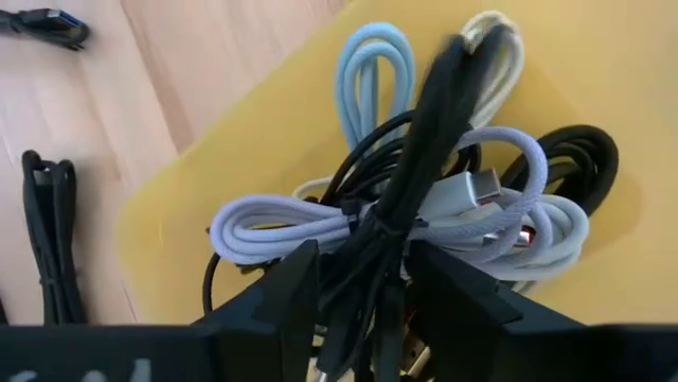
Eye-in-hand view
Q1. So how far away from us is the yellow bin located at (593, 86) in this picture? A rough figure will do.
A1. 14 cm.

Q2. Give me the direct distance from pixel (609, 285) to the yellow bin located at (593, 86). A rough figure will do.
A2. 8 cm.

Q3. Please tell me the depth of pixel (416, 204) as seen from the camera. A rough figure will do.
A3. 9 cm.

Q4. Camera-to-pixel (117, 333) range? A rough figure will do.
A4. 3 cm.

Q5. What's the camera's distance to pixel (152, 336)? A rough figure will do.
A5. 3 cm.

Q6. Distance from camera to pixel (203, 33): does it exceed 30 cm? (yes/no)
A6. No.

